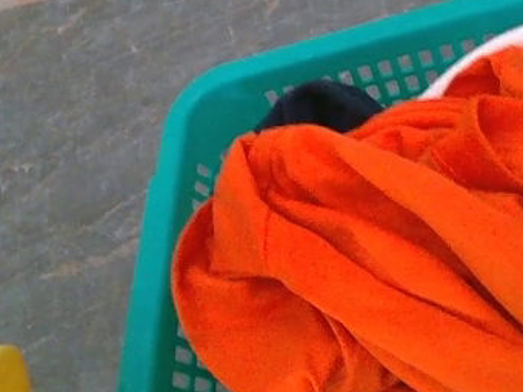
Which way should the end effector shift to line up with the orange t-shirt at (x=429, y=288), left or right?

Right

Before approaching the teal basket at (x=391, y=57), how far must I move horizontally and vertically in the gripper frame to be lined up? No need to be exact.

Right: 3 centimetres and down: 2 centimetres

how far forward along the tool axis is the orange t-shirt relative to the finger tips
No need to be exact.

7 centimetres

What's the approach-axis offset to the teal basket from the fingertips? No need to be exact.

22 centimetres

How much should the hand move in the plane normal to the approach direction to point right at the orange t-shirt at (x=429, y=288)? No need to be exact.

Right: 3 centimetres and down: 4 centimetres

